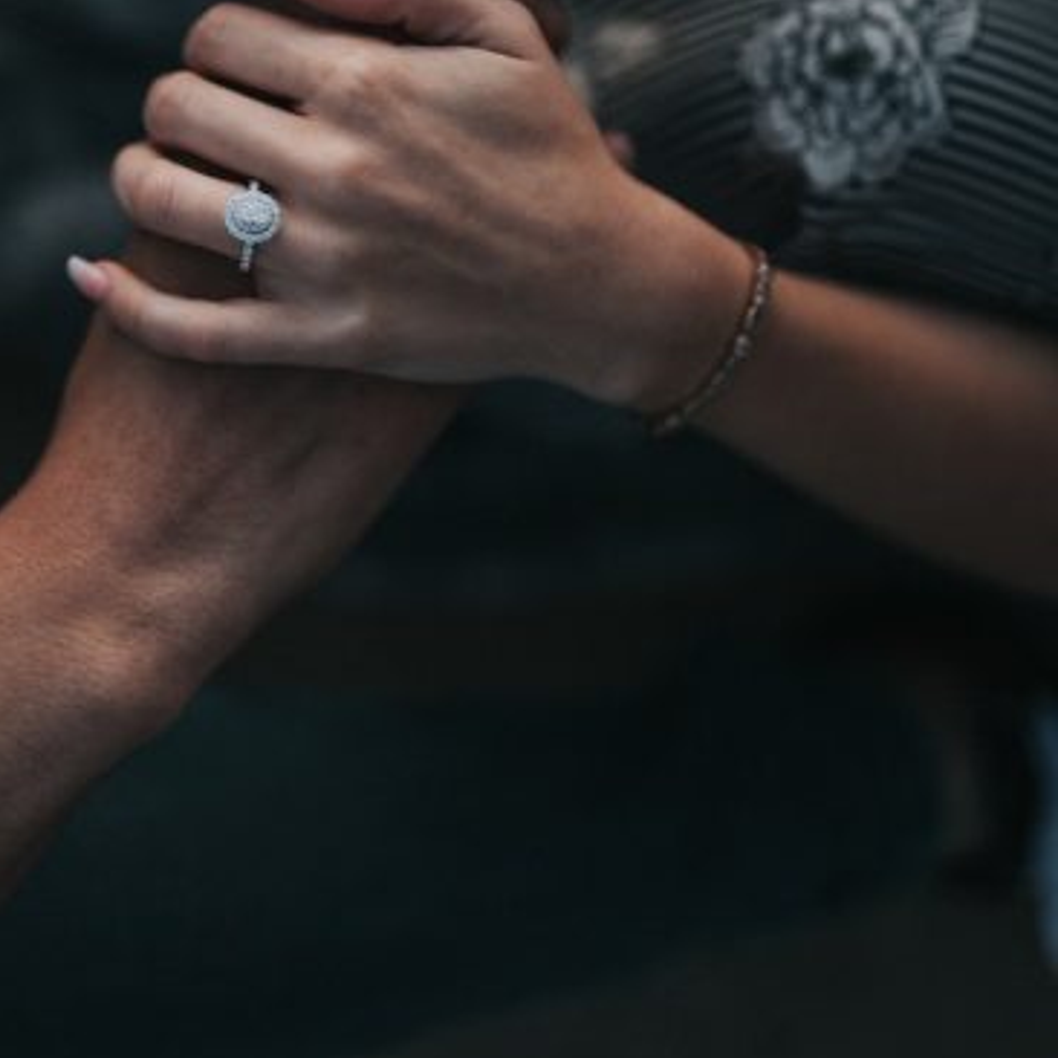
Depth to the thin bracelet at (729, 354), please. Roughly is fine. 74 centimetres.
